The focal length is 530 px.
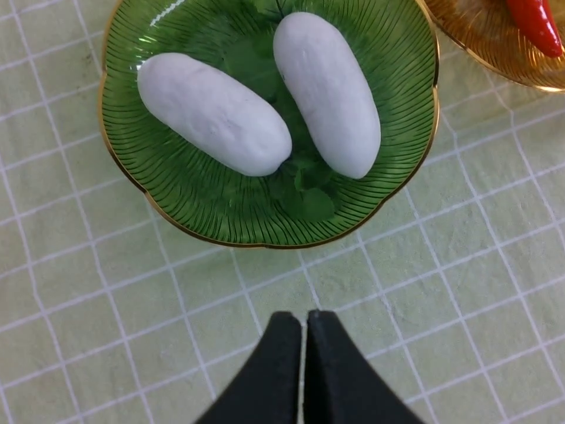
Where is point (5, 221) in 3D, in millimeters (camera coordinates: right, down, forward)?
(-211, 7, 412)

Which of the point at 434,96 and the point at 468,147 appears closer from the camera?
the point at 434,96

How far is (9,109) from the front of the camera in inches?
16.78

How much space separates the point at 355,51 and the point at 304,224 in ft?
0.483

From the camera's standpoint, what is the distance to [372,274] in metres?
0.401

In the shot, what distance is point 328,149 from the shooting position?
1.232ft

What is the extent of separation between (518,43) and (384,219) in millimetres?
179

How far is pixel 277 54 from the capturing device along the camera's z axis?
388 mm

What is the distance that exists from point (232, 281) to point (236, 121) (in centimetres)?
12.0

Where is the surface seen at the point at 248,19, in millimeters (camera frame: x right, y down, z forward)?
(-26, -150, 418)

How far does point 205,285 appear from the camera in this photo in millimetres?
400

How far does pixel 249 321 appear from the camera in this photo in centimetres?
39.6

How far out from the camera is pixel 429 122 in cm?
38.0

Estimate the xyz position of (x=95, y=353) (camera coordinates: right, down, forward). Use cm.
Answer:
(-13.8, 10.5, 39.5)

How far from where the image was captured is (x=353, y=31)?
0.422 metres

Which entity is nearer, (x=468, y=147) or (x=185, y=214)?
(x=185, y=214)

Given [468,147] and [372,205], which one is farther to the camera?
[468,147]

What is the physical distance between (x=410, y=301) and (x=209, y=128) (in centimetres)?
19.5

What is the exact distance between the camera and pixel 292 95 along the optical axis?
1.288ft

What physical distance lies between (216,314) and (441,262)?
17.4 cm

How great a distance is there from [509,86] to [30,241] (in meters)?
0.390
